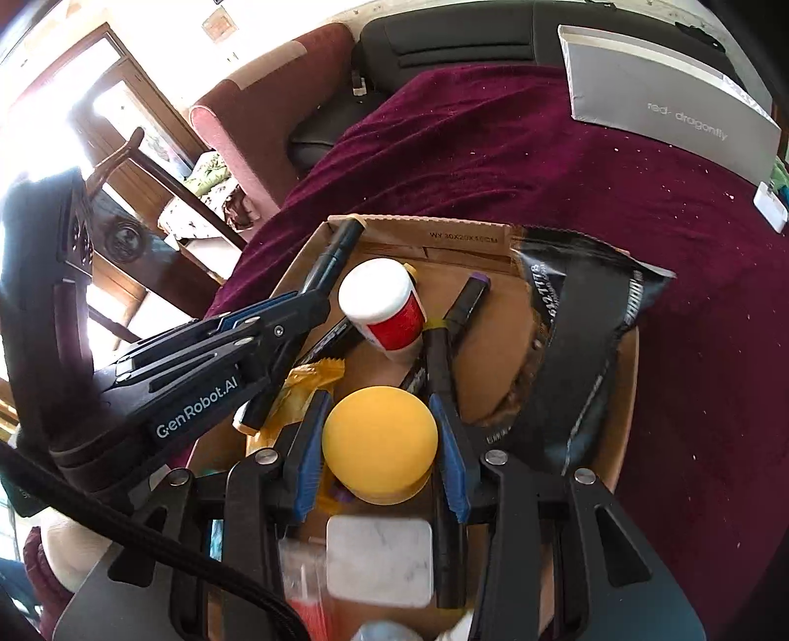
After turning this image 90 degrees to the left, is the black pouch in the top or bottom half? Top.
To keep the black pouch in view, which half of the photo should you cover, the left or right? Left.
